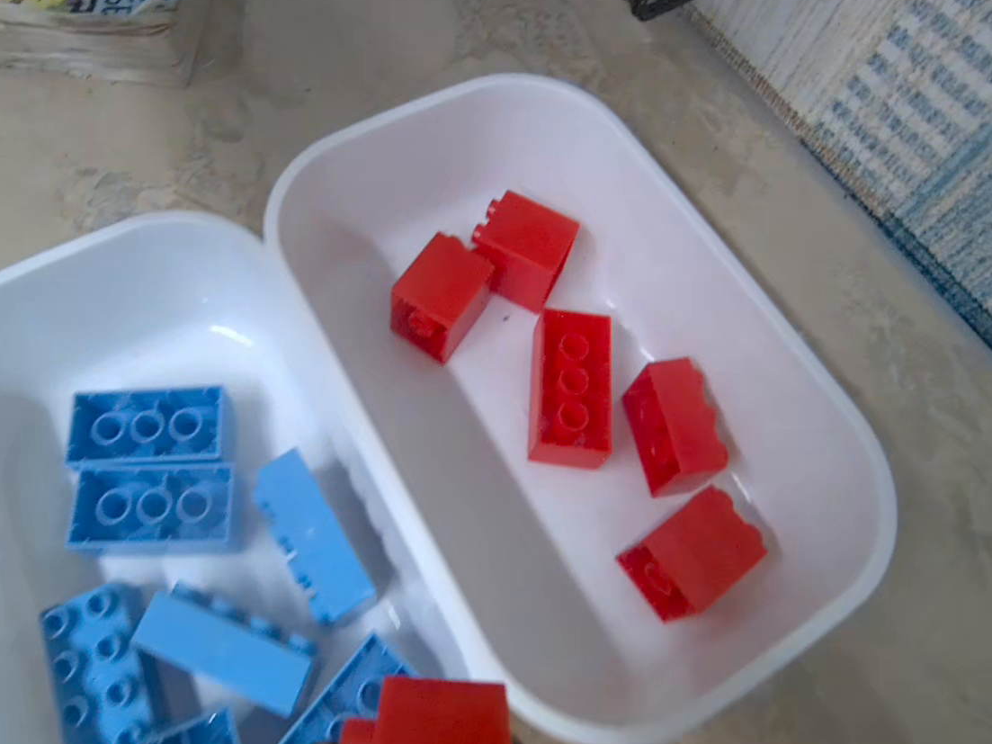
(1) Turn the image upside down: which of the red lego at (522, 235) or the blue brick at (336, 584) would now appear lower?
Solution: the red lego
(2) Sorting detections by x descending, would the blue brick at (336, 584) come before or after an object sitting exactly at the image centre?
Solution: after
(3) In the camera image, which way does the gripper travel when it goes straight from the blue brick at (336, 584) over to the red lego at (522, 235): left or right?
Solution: right
